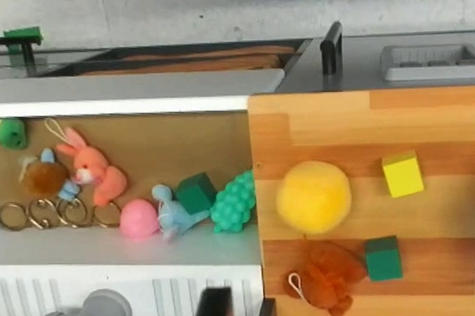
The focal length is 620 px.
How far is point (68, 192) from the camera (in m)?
0.696
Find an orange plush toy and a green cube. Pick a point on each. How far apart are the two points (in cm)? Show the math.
Orange plush toy: pixel (317, 282), depth ≈ 57.1 cm
Green cube: pixel (380, 248), depth ≈ 56.6 cm
Offset in the image plane ≈ 6.6 cm
Depth offset = 57.1 − 56.6 = 0.5 cm
Straight-line distance = √(offset in the image plane² + depth offset²) = √(6.6² + 0.5²) = 6.6 cm
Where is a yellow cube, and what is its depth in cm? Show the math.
Position in the image: (399, 163)
Edges: (397, 153), (407, 194)
Span in pixels = √((407 − 397)² + (194 − 153)²) = 42 px
Real span ≈ 3.5 cm
Distance from the camera = focal length × real span ÷ span in pixels = 620 × 3.5 ÷ 42 = 51.7 cm
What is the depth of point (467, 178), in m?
0.550
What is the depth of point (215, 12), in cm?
105.9
